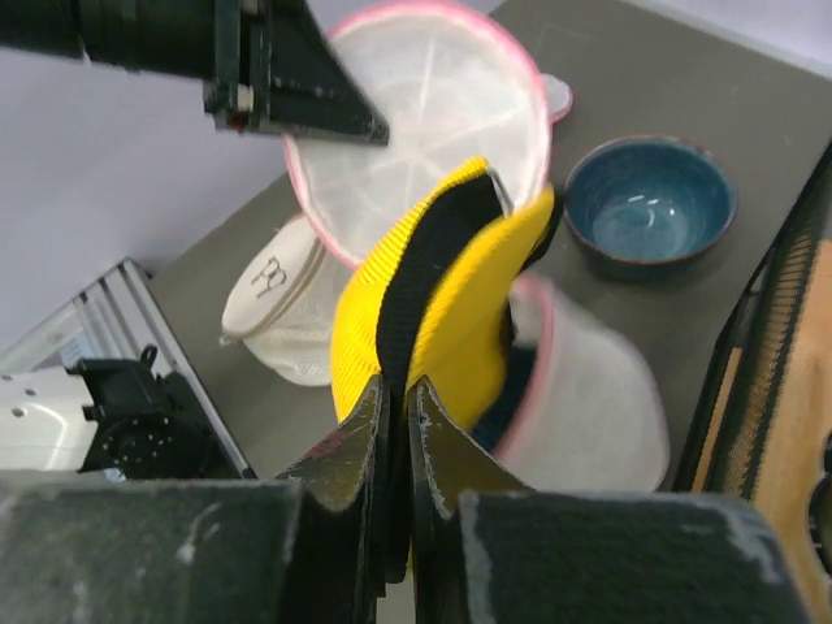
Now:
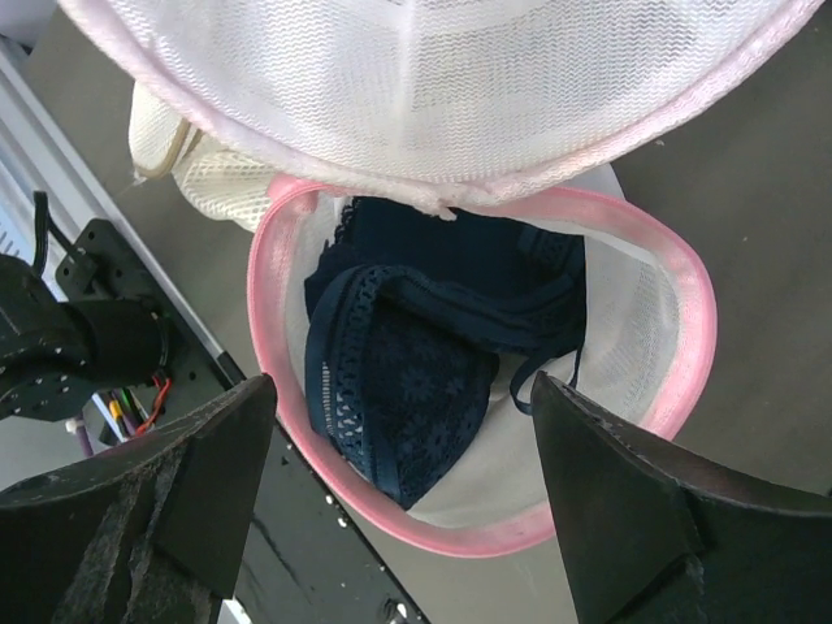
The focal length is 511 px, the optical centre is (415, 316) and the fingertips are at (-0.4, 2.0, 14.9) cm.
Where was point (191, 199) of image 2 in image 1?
[260, 355]
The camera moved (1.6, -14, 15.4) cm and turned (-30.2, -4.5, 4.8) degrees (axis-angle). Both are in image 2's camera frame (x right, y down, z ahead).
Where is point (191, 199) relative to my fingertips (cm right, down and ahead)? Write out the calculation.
Same point in image 1: (260, 355)
Lens distortion: small
Corrected for the turn = (260, 355) rotated by (30.2, 4.5, -4.8) degrees = (283, 84)
Parallax in y = 84 - 199 = -115 px
Pixels from centre = 84 - 316 = -232 px
Depth = (focal length * move down - pixels from centre * move ahead) / parallax = (511 * (-14) - (-232) * 15.4) / (-115) = (-7154 - (-3572.8)) / (-115) = -3581.2 / (-115) = 31.1 cm
Right of the camera ~ -13.8 cm
Down from the camera ~ -7.2 cm
Offset = (right, down, depth) - fingertips = (-13.8, -7.2, 31.1) - (-0.4, 2.0, 14.9) = (-13.4, -9.2, 16.2) cm
Would the fingertips close on that exact spot? no
